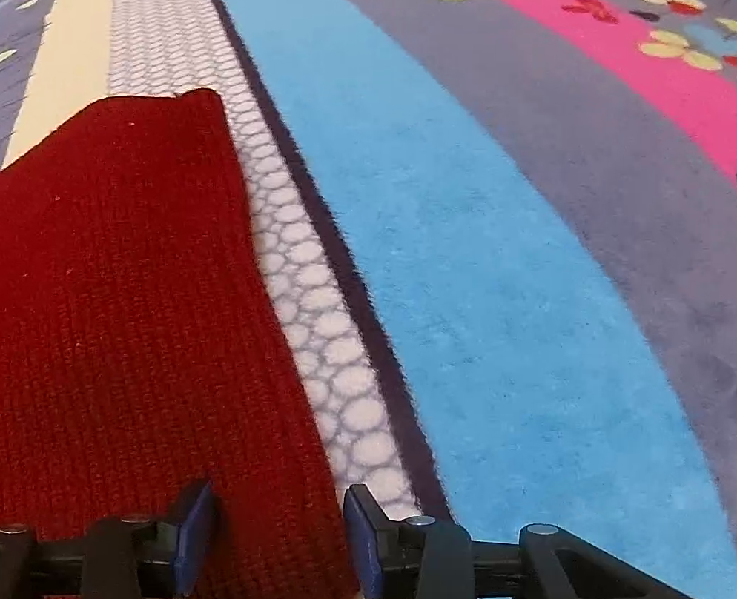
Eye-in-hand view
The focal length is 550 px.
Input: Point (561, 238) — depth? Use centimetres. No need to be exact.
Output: 25 cm
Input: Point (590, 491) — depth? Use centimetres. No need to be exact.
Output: 18 cm
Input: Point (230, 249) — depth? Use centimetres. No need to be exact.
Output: 22 cm
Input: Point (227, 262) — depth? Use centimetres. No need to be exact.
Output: 22 cm
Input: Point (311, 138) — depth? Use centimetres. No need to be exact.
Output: 31 cm
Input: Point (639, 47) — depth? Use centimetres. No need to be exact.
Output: 37 cm
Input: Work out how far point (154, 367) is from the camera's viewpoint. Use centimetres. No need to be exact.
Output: 17 cm
